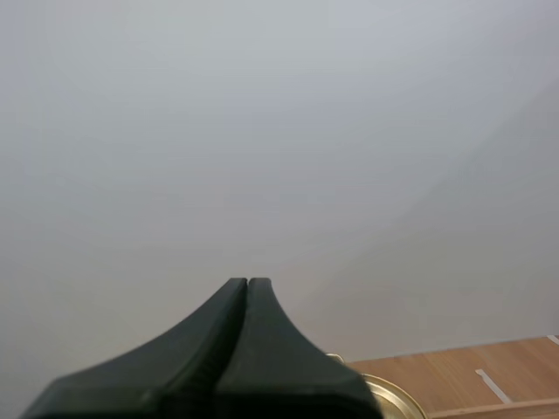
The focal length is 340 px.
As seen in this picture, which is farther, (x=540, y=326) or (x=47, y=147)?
(x=540, y=326)

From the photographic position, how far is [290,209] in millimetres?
511

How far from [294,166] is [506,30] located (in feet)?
1.164

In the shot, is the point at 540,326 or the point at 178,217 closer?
the point at 178,217

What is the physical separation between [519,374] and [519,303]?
0.118 meters

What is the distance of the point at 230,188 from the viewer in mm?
498

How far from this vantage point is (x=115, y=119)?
46.3cm

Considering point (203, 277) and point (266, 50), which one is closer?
point (266, 50)

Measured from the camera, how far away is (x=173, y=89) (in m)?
0.460

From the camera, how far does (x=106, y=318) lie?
1.743ft

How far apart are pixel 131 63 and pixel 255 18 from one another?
0.174 meters

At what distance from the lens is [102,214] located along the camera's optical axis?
493 mm

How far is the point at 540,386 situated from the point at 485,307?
12.5 cm

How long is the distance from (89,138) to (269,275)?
32.5 centimetres

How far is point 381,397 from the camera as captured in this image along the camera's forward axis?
1.321ft

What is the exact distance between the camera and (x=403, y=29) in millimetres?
466

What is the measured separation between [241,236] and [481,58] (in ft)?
1.425

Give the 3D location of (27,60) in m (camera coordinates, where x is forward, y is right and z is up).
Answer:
(0.437, -0.335, 0.192)

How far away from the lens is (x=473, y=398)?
18.48 inches

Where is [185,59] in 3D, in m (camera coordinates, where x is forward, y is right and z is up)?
(0.450, -0.134, 0.199)

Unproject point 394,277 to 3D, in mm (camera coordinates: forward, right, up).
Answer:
(544, 174, -110)
